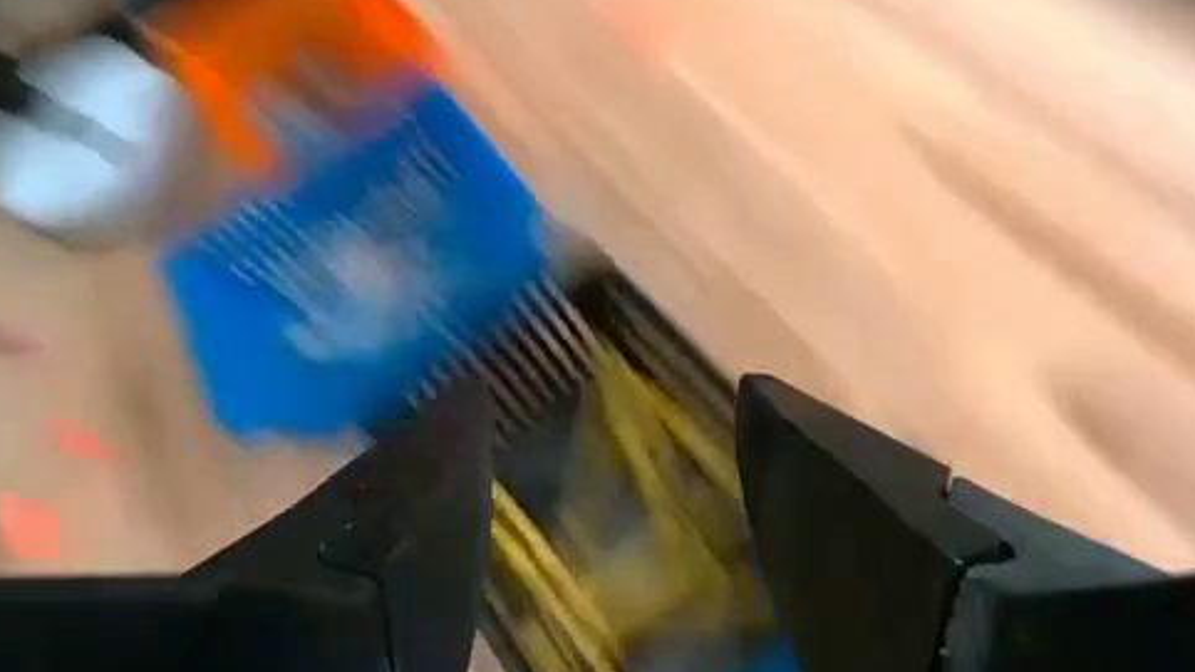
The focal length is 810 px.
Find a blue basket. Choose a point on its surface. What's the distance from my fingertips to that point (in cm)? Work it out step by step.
Where the fingertips would meet: pixel (629, 407), depth ≈ 10.9 cm
Blue basket: pixel (355, 271), depth ≈ 40.1 cm
Forward = object depth - fingertip depth = 40.1 - 10.9 = 29.2 cm
Right of the fingertips ≈ -10.8 cm
Down from the fingertips ≈ -1.8 cm
Distance = √(forward² + right² + down²) = √(29.2² + (-10.8)² + (-1.8)²) = 31.2 cm
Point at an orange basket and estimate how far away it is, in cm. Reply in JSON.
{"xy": [283, 11], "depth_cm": 47.7}
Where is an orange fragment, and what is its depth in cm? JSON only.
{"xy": [26, 517], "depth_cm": 39.7}
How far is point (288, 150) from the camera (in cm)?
45.6
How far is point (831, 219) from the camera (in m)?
0.345
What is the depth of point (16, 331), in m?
0.467
